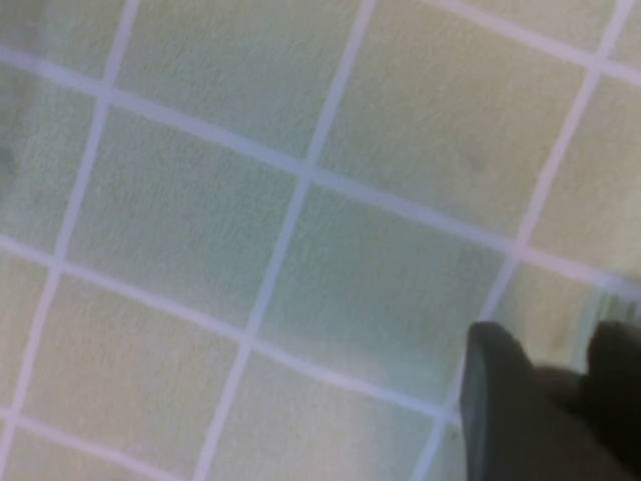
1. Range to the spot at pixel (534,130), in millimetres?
128 mm
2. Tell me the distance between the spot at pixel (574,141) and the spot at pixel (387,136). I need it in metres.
0.039 m
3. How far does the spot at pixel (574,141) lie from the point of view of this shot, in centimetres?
12.8 cm
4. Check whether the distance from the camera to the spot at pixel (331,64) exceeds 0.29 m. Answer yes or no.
No
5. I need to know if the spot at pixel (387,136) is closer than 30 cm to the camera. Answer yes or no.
Yes
